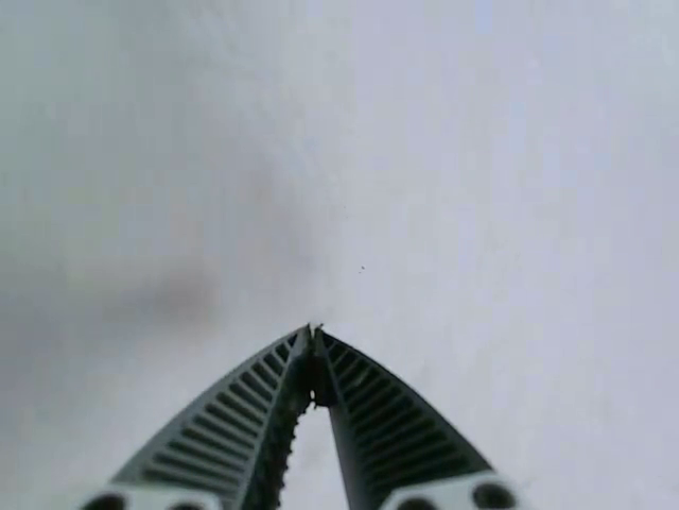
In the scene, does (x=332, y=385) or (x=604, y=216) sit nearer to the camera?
(x=332, y=385)

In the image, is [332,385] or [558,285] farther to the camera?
[558,285]

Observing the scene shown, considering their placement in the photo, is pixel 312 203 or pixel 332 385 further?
pixel 312 203

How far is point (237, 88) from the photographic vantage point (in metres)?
0.16

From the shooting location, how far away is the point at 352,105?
0.17m

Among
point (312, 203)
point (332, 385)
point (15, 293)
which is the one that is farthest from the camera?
point (312, 203)

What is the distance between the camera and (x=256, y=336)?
0.15 m

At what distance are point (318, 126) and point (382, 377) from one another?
9.6 centimetres

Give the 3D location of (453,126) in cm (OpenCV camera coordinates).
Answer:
(4.4, -5.1, 18.6)

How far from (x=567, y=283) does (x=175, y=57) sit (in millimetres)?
168

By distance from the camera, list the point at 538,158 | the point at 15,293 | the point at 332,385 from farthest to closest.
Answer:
the point at 538,158
the point at 15,293
the point at 332,385

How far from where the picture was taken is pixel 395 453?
0.293ft

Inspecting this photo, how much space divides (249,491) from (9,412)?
0.09 meters

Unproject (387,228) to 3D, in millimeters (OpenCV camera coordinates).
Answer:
(17, -11, 172)

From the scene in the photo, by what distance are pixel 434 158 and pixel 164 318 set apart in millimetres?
111

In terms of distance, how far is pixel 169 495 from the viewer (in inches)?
2.97

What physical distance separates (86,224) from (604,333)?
19.6cm

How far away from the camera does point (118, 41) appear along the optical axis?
0.480ft

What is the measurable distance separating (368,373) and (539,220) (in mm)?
121

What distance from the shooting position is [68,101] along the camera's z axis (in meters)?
0.14

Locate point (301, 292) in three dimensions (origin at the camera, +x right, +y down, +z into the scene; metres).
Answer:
(-0.013, 0.011, 0.159)

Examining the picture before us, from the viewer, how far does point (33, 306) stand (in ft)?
0.43

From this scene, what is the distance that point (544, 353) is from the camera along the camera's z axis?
7.41 inches
